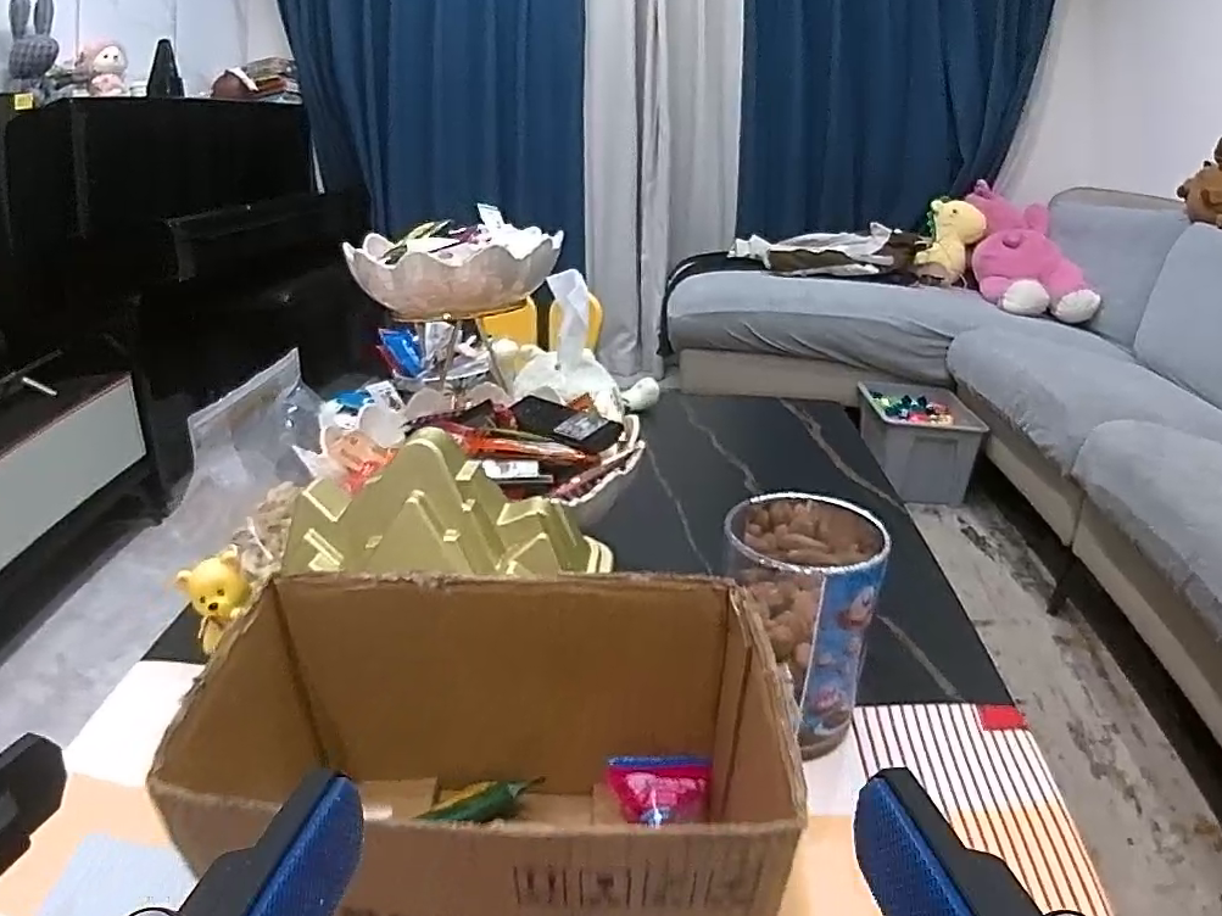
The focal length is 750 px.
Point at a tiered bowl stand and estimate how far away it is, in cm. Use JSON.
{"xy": [450, 277], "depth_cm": 56.6}
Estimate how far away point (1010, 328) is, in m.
1.71
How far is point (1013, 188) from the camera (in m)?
2.32
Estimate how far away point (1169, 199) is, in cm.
165.5
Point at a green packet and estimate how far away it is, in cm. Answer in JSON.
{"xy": [484, 800], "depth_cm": 36.5}
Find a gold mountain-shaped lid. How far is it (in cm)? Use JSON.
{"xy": [429, 520], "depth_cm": 39.1}
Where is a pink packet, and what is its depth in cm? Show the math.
Pixel: (660, 788)
Opposite edges: (611, 791), (708, 791)
Size in pixels = 708 - 611 = 97 px
Physical size: about 5.1 cm
Distance = focal length * physical size / size in pixels = 750 * 5.1 / 97 = 39.4 cm
